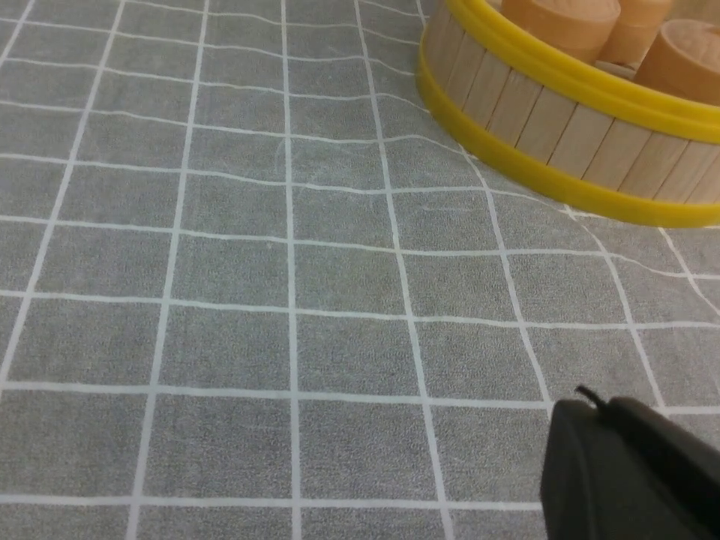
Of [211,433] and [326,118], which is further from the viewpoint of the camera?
[326,118]

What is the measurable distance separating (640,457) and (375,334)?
16.7 centimetres

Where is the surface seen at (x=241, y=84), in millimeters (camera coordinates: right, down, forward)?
(-63, -100, 363)

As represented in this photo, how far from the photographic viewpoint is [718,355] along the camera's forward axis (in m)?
0.292

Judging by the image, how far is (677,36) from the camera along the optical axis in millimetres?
357

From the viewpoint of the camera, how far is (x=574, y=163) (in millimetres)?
335

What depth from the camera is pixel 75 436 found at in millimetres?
206

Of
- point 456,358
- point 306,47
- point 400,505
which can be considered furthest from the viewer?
point 306,47

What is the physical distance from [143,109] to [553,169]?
20.4cm

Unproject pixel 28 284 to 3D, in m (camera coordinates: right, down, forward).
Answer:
(-0.121, 0.005, 0.243)

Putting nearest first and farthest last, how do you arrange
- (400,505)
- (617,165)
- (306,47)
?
(400,505) < (617,165) < (306,47)

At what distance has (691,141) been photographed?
31.5cm

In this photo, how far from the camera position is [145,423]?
0.214m

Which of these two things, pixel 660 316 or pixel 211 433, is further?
pixel 660 316

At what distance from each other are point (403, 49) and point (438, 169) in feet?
0.402

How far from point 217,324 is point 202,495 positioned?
67 mm

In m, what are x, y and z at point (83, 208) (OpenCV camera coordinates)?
(-0.113, -0.025, 0.275)

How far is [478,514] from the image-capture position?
217mm

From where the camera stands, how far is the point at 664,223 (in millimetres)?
349

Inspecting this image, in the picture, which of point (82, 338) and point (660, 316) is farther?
point (660, 316)

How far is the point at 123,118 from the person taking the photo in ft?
1.055

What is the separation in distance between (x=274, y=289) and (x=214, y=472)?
81 millimetres

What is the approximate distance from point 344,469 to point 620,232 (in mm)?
198
